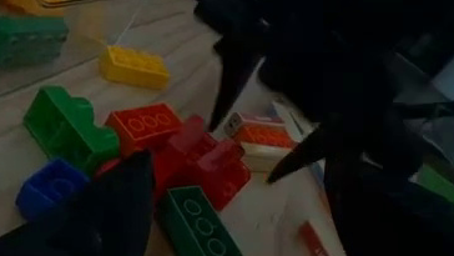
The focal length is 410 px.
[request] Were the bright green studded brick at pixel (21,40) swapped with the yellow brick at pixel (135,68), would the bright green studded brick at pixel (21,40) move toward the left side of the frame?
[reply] no
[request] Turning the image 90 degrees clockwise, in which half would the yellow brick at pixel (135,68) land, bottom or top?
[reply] top
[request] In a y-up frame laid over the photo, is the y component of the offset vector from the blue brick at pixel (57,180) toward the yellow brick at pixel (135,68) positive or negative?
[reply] positive
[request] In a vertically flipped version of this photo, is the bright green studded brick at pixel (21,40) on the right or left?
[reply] left
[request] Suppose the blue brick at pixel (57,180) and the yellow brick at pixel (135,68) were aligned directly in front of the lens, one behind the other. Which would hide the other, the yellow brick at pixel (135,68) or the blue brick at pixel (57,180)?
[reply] the blue brick
